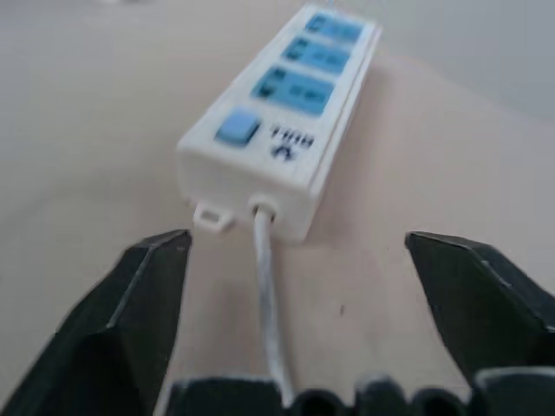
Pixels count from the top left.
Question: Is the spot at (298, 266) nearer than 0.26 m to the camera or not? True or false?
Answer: true

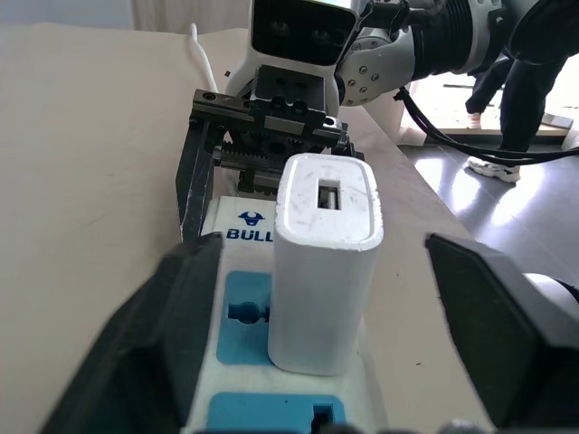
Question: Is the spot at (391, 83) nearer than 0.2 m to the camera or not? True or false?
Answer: false

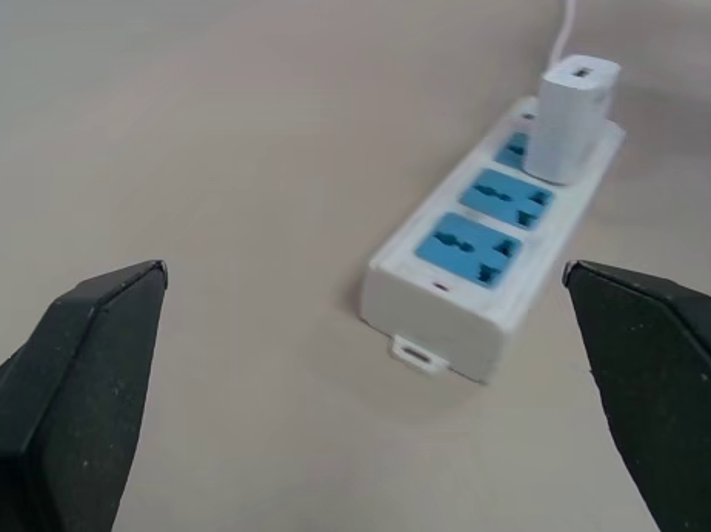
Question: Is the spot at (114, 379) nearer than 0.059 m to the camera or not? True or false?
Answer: false

